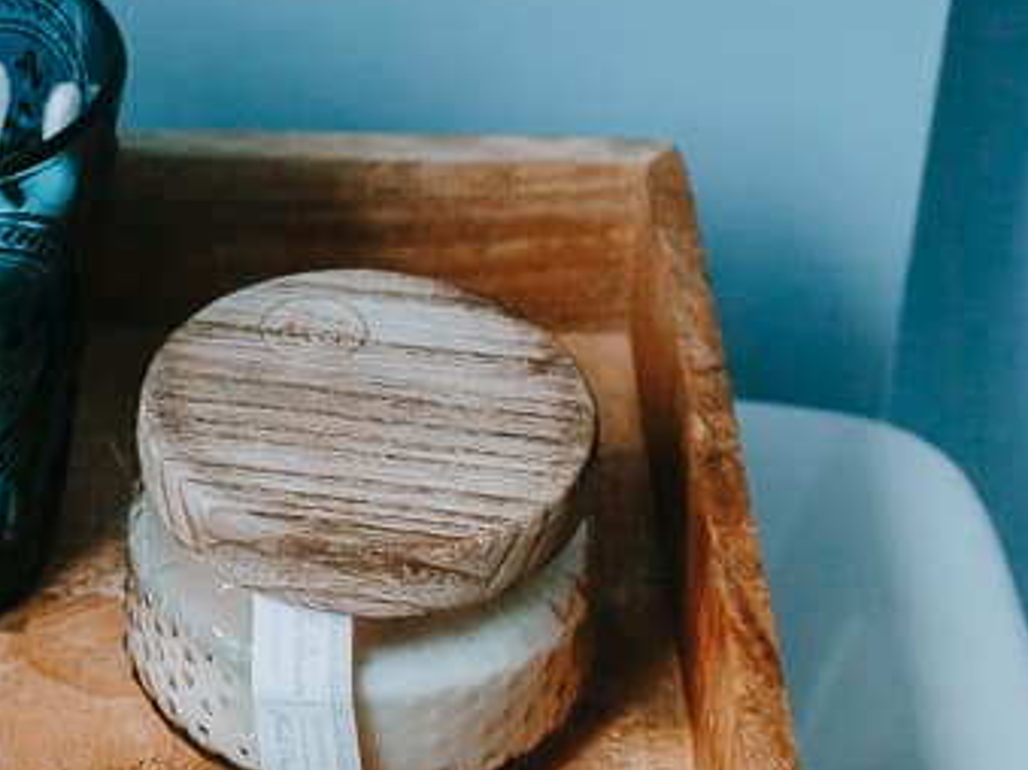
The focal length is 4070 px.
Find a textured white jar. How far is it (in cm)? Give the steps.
Pixel: (398, 662)
Edge pixels: (131, 638), (580, 686)
Apparent size = √((580 - 131)² + (686 - 638)²) = 452 px
True size ≈ 7.6 cm
Depth = focal length × true size / apparent size = 4070 × 7.6 / 452 = 68.4 cm
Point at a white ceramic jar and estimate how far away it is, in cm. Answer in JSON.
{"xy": [359, 532], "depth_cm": 67.4}
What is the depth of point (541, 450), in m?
0.689
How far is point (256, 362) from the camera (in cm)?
71.2
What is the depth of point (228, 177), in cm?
78.7
